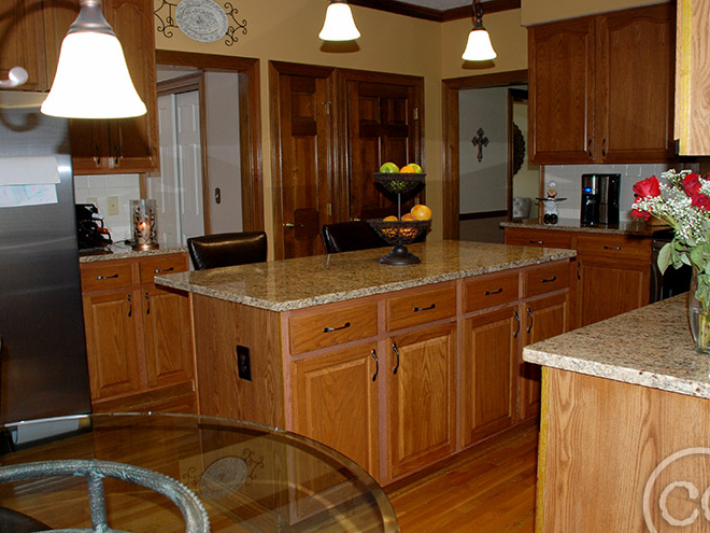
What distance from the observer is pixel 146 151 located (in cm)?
425

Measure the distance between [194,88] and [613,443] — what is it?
5.01 metres

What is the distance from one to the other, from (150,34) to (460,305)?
8.27 ft

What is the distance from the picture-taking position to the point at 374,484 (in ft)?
4.61

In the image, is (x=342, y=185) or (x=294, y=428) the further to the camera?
(x=342, y=185)

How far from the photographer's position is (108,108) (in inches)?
52.6

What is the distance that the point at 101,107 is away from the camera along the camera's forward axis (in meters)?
1.33

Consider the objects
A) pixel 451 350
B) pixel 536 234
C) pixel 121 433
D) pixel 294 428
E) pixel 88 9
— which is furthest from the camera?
pixel 536 234

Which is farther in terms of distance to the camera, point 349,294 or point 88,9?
point 349,294

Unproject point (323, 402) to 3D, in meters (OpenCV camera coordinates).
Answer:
(-0.11, 0.49, 2.57)

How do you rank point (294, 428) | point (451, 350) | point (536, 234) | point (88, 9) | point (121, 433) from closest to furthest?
point (88, 9) < point (121, 433) < point (294, 428) < point (451, 350) < point (536, 234)

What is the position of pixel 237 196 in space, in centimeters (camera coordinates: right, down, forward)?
(-89, -53, 538)

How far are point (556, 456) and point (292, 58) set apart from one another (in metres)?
4.00

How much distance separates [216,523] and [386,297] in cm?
145

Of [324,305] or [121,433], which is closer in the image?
[121,433]

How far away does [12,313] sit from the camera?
3414mm

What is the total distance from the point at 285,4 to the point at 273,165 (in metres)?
1.14

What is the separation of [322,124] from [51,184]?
240cm

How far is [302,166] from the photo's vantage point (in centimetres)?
533

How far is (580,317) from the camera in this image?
5.01 metres

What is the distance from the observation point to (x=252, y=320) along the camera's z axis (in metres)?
2.55

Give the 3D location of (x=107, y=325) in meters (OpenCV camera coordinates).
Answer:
(-1.36, 0.33, 3.93)

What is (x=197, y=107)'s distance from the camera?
6.04 metres
